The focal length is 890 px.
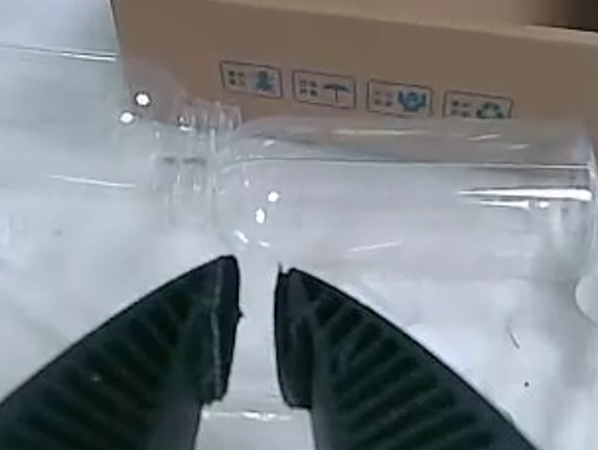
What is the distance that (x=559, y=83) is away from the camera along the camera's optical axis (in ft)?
0.834

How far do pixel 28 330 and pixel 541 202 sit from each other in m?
0.153

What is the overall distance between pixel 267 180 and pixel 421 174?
0.048 m

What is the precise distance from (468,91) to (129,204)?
11.1cm

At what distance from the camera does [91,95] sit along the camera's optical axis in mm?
307

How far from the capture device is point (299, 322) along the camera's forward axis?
0.128 meters

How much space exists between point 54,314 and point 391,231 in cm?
10.0

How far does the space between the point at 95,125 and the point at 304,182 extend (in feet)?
0.250

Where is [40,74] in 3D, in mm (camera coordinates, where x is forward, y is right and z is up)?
(313, -92, 54)

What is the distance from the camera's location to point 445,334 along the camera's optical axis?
243mm

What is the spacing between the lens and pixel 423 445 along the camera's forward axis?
0.098 metres

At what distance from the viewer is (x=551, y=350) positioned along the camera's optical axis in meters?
0.239

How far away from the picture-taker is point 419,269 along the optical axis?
257 mm

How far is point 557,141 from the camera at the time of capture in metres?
0.272

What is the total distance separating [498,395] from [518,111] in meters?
0.087

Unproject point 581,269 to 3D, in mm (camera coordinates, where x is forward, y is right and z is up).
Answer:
(255, 80, -12)

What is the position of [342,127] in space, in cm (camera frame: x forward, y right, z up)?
(29.3, 1.4, 3.2)

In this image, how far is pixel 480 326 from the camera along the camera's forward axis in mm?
244
